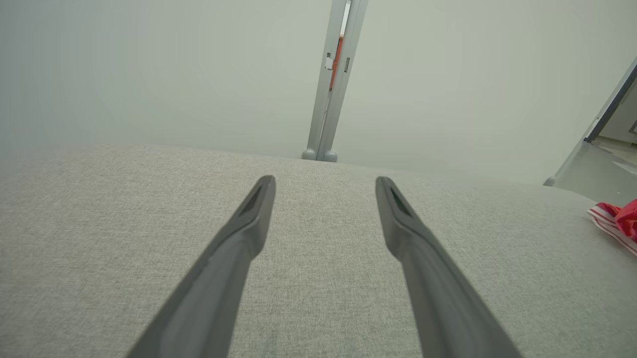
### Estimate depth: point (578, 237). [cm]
approx. 32.4 cm

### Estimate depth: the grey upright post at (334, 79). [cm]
approx. 62.4 cm

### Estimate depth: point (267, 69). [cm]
approx. 58.7 cm

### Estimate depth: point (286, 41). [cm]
approx. 56.2 cm

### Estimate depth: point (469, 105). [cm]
approx. 72.1 cm

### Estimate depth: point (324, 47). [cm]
approx. 58.2 cm

